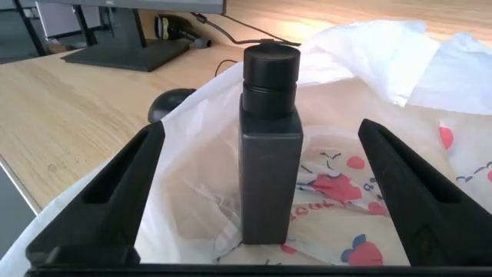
For an observer way out past the black mouse located at column 171, row 98 and the black bottle located at column 270, row 127, facing the camera, which would be the background object, the black bottle located at column 270, row 127 or the black mouse located at column 171, row 98?

The black bottle

To push the bag located at column 377, row 68 off the nearer of the photo's left and right edges, which side of it do I poke, right or left?

Left

Starting at the black bottle located at column 270, row 127 and applying the offset to the black mouse located at column 171, row 98 twice, on which side of the black mouse located at column 171, row 98 do you land, right or left?

Left

Which direction, right or left from the camera's perspective, does the black bottle located at column 270, row 127 travel if someone pushes it directly toward the black mouse located at column 171, row 98?

Left

